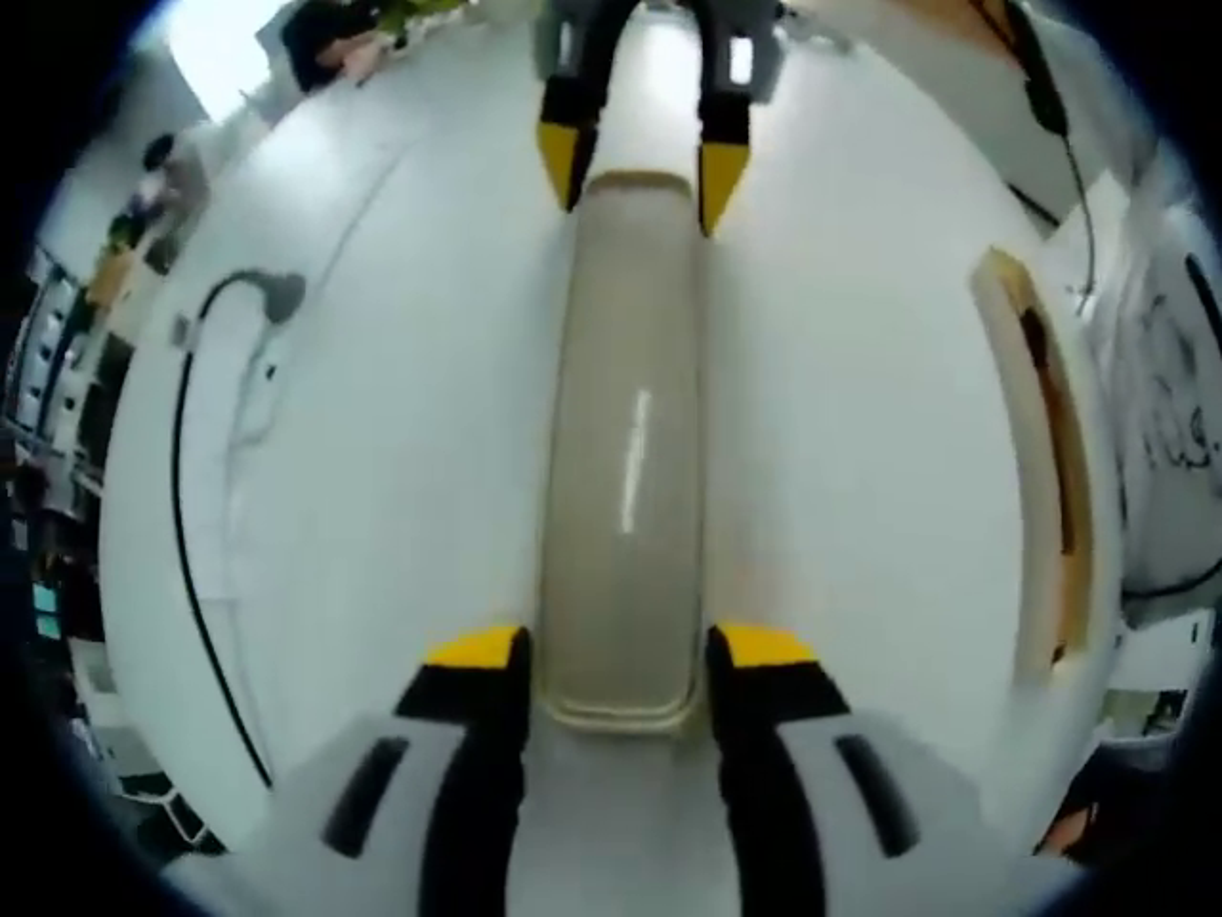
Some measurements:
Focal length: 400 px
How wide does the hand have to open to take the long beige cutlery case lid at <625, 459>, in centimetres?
4.9 centimetres
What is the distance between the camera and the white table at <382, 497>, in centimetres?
14.2 centimetres
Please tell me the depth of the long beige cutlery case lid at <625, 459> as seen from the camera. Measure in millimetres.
129 millimetres
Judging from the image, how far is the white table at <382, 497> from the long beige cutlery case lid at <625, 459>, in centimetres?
10.1 centimetres
